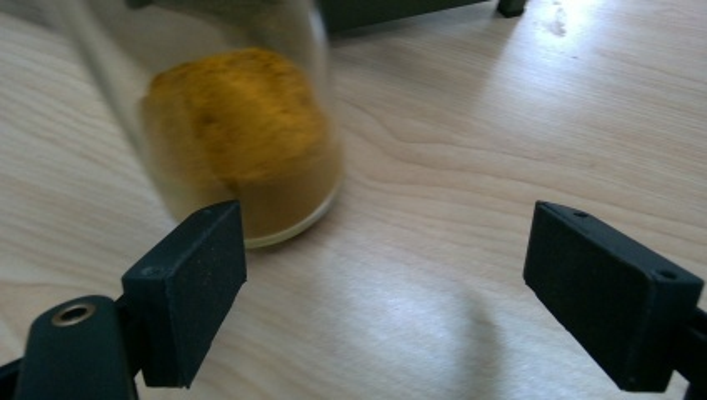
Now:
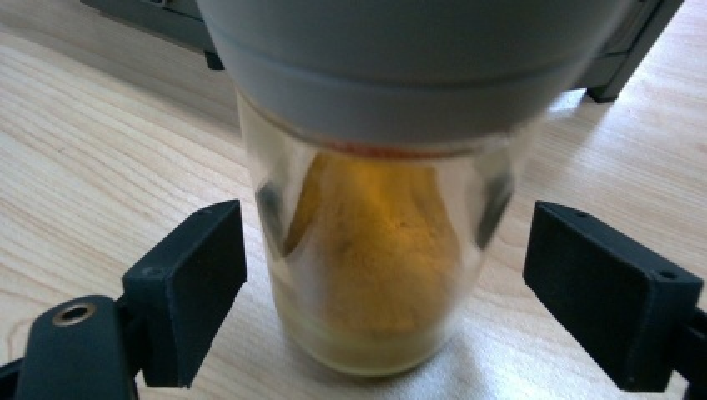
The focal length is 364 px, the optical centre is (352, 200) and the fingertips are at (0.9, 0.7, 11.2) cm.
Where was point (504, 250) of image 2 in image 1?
[394, 145]
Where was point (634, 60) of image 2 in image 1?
out of view
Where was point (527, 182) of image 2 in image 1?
[430, 89]
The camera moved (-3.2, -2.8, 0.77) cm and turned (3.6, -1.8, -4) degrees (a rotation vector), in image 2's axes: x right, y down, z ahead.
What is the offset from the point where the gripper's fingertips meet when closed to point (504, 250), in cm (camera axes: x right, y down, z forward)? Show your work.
Match in image 1: (394, 145)
Lens distortion: small
With the camera's turn undone = (394, 145) rotated by (-3.6, 1.8, 4) degrees = (408, 171)
Parallax in x = 408 - 504 = -96 px
Pixels from centre = 408 - 352 = 56 px
Depth = (focal length * move right - pixels from centre * move ahead) / parallax = (364 * (-3.2) - 56 * 0.77) / (-96) = (-1164.8 - 43.12) / (-96) = -1207.92 / (-96) = 12.6 cm
Right of the camera = (x - centre x) * depth / focal length = (504 - 352) * 12.6 / 364 = 5.3 cm
Down from the camera = (y - centre y) * depth / focal length = (250 - 200) * 12.6 / 364 = 1.7 cm
Offset = (right, down, depth) - fingertips = (5.3, 1.7, 12.6) - (0.9, 0.7, 11.2) = (4.4, 1.0, 1.4) cm
Is that point where the fingertips would close? maybe
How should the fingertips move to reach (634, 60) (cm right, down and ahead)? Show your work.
Match in image 1: out of view, so can't triangulate
Depth: about 16.4 cm
Right of the camera = (x - centre x) * depth / focal length = (634 - 352) * 16.4 / 364 = 12.7 cm
Down from the camera = (y - centre y) * depth / focal length = (60 - 200) * 16.4 / 364 = -6.3 cm
Offset = (right, down, depth) - fingertips = (12.7, -6.3, 16.4) - (0.9, 0.7, 11.2) = (11.8, -7.0, 5.2) cm
Is that point where the fingertips would close? no
